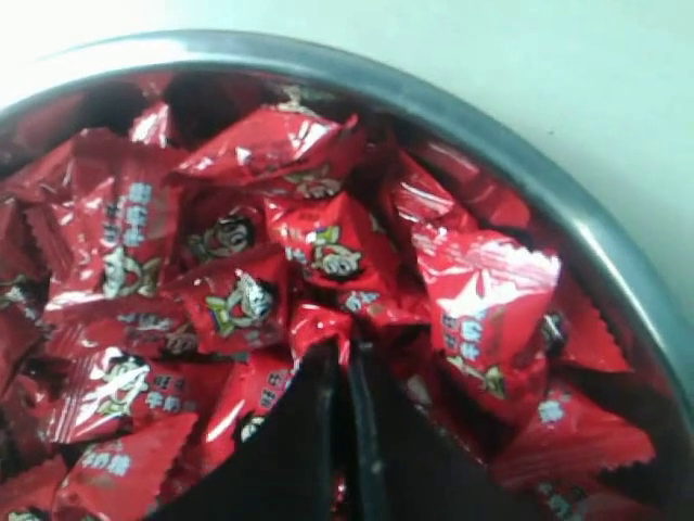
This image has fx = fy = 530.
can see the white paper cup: nope
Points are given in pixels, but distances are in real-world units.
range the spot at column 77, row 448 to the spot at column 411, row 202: 11.2 centimeters
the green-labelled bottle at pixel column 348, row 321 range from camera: no green-labelled bottle in this image
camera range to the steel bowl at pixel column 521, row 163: 10.5 centimeters
